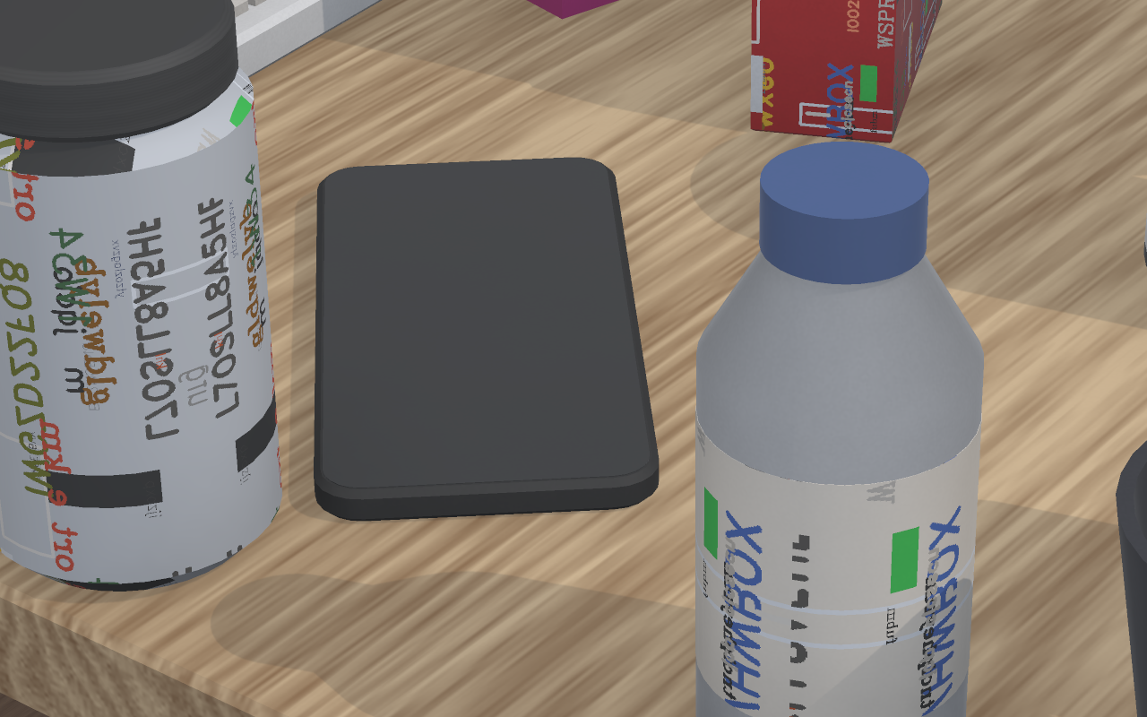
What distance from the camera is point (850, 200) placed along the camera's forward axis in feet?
1.942

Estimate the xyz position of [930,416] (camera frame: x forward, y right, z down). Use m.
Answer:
(0.598, 0.063, 0.010)

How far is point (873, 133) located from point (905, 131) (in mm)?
12

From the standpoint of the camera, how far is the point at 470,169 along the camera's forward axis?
84.4 centimetres

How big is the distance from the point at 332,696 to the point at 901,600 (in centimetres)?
12.1

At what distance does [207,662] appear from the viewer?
26.64 inches

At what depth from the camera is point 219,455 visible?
68.6cm

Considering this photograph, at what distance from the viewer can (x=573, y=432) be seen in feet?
2.410

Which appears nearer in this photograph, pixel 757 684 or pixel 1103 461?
pixel 757 684

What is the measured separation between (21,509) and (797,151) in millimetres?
186

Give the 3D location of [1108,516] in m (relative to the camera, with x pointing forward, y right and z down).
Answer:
(0.717, 0.114, 0.034)

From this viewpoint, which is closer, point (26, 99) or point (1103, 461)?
point (26, 99)

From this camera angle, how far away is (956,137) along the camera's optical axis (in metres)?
0.873

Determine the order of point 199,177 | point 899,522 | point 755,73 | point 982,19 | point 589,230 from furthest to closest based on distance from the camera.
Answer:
1. point 982,19
2. point 755,73
3. point 589,230
4. point 199,177
5. point 899,522

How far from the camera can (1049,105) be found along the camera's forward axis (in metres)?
0.888

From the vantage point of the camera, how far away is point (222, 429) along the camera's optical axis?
68.4 centimetres

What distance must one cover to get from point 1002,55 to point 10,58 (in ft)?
1.159
